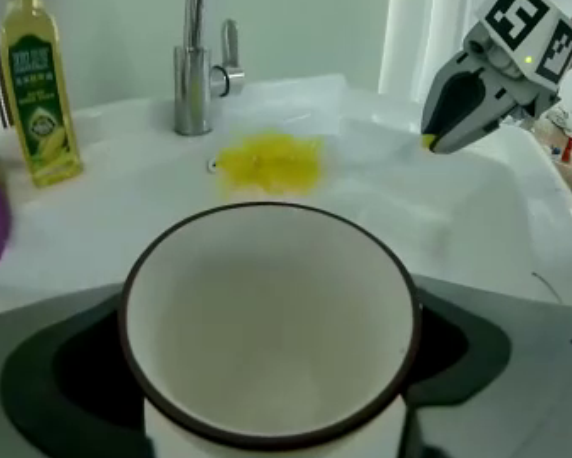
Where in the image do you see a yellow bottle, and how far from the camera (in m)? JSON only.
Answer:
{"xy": [41, 65], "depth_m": 0.114}

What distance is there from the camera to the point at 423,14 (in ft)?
3.053

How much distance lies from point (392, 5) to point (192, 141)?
1.425 meters

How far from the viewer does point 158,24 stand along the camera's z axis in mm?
322

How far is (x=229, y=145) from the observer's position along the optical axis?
0.952 ft

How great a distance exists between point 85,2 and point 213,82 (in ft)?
0.883

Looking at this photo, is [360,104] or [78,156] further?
[360,104]

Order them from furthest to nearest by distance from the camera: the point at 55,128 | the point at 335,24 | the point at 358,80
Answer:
1. the point at 358,80
2. the point at 335,24
3. the point at 55,128

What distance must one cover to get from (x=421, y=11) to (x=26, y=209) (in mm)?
1603

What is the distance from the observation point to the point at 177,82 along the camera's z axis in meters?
0.243

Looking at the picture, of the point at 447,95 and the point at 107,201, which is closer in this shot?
the point at 107,201

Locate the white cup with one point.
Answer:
(269, 321)

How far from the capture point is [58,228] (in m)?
0.166

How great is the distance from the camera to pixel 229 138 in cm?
29.9

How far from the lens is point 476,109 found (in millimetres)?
209

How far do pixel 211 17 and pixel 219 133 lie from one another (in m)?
0.315

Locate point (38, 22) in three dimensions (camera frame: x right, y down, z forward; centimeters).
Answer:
(-18.1, -13.6, 9.4)

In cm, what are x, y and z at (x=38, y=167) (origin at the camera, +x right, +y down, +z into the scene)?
(-20.6, -3.8, 15.4)

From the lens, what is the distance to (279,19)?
0.512 meters
